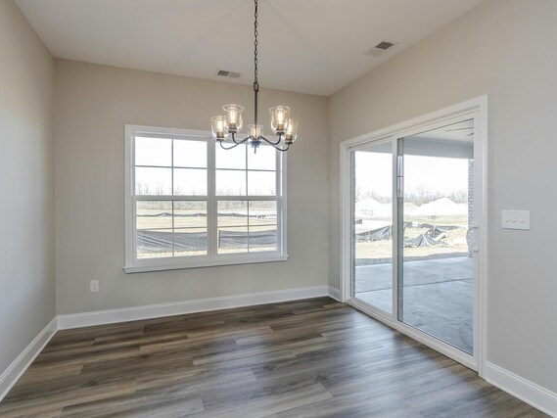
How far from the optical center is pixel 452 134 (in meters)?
2.81

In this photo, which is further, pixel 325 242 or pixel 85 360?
pixel 325 242

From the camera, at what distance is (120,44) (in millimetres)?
3098

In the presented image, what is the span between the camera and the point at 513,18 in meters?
2.22

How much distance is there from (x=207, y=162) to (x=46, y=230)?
5.97 ft

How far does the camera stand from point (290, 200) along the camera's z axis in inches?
173

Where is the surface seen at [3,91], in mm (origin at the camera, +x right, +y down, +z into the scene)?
(-1940, -829, 2255)

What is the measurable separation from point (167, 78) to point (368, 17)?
235 cm

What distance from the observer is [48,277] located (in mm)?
3197

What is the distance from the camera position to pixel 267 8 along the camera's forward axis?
255 cm

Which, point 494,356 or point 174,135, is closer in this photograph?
point 494,356

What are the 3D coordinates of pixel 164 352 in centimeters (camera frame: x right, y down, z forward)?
(-102, 130, 288)

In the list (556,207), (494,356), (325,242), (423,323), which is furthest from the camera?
(325,242)

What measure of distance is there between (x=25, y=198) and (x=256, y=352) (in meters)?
2.36

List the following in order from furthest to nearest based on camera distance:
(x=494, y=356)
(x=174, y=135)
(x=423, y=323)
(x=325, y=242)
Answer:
(x=325, y=242) → (x=174, y=135) → (x=423, y=323) → (x=494, y=356)

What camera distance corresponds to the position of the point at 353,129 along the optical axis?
402 cm

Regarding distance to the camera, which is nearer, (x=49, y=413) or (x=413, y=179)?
(x=49, y=413)

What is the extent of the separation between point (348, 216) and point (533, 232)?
2.25 meters

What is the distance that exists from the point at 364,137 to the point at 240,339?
8.63 feet

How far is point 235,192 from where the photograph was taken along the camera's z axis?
4145 millimetres

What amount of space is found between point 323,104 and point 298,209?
1.56 meters

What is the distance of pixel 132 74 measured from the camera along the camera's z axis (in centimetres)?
365

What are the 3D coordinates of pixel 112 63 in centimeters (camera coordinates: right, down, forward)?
(-182, -160, 350)
